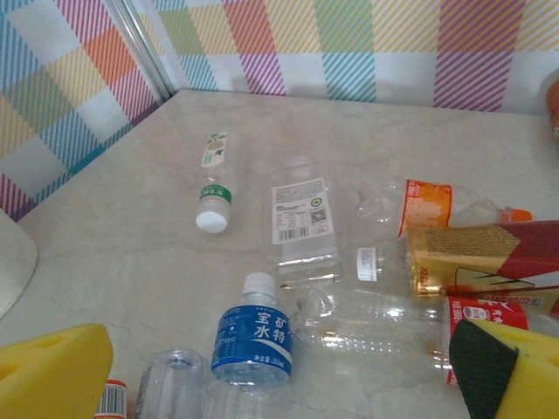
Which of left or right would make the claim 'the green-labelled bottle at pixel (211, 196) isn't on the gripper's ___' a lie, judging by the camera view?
left
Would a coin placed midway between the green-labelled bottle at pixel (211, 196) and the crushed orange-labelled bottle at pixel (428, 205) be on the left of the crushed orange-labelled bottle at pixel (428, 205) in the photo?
yes
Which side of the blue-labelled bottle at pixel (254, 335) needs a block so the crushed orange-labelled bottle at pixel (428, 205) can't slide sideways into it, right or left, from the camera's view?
right
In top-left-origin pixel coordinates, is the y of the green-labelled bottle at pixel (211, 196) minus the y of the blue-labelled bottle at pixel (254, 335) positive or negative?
negative
